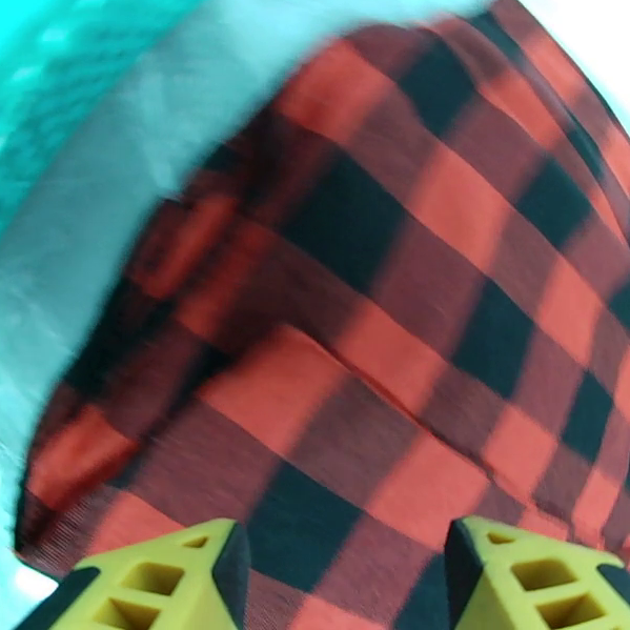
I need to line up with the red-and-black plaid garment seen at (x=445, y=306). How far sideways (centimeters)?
right 3.4 cm

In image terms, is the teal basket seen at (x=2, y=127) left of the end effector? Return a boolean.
true

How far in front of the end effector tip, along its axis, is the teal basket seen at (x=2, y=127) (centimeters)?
about 2.2 cm

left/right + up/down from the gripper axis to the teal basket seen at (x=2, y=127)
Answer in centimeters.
left 8.1 cm, up 9.2 cm

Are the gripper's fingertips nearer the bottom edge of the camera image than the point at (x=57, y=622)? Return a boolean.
false

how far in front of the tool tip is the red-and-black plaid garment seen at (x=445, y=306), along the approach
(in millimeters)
about 90 mm

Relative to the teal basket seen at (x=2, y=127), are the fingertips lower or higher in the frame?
lower

